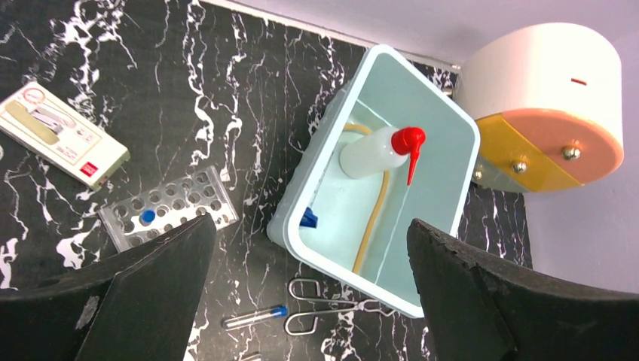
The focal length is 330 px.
In the camera image, which way does the gripper travel when it goes straight from the red cap seen at (x=409, y=137) over to the small blue cap seen at (x=147, y=216): right or left? Return JSON. -> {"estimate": "left"}
A lid slides in horizontally and hides the small blue cap seen at (x=147, y=216) only after hiding the red-nozzled wash bottle seen at (x=382, y=150). From which side of the image does it enter: right or left? Return JSON. -> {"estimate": "right"}
If y increases upward from the bottom of the image, is the y of the red-nozzled wash bottle seen at (x=382, y=150) minus the y of the small blue cap seen at (x=147, y=216) negative or positive? Return JSON. -> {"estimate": "positive"}
If a perception system reported the red-nozzled wash bottle seen at (x=382, y=150)'s side relative to the gripper in the camera view without error, which side would it report, right or left? Return JSON. -> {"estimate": "right"}
